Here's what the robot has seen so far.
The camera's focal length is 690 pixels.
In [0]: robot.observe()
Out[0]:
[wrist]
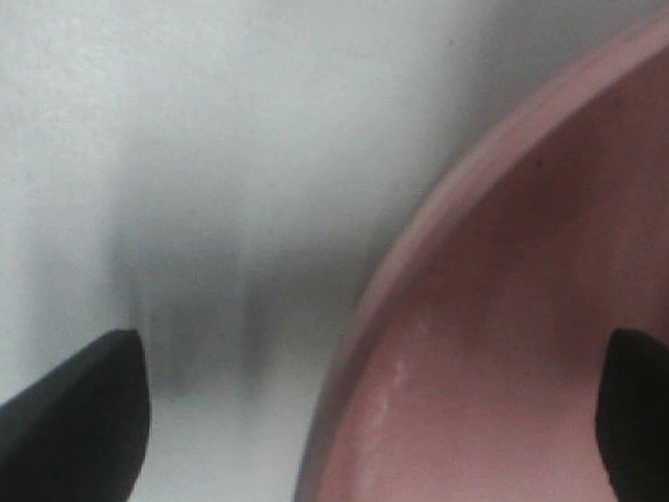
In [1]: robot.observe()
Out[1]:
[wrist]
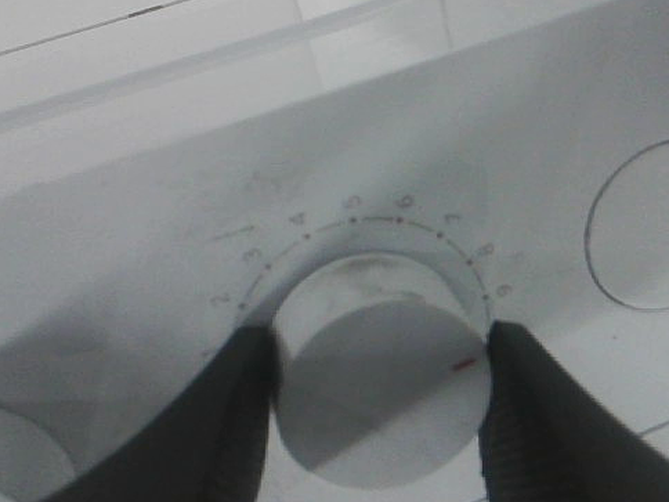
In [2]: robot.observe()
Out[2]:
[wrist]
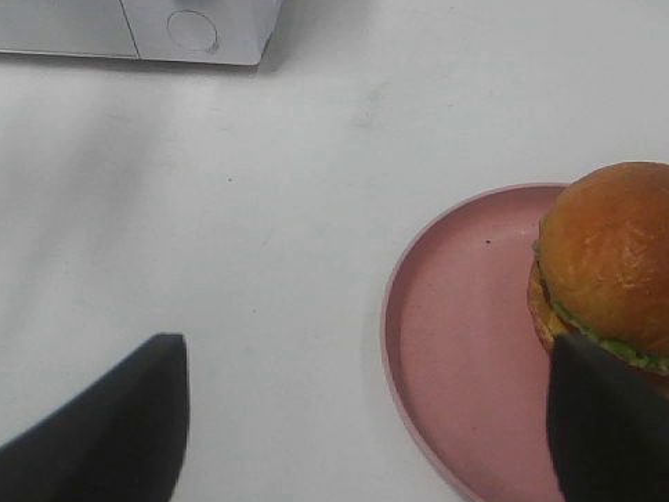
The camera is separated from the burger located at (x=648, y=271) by 27.3 cm.
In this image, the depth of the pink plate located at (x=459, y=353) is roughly 37.7 cm.
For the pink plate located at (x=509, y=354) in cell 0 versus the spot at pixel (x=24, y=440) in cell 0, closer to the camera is the spot at pixel (x=24, y=440) in cell 0.
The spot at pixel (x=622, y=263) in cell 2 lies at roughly 27.9 cm from the camera.
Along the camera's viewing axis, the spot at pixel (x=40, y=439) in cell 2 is 8.6 cm out.
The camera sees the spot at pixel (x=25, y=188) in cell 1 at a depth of 10.9 cm.
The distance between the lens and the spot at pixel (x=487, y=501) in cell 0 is 13.9 cm.
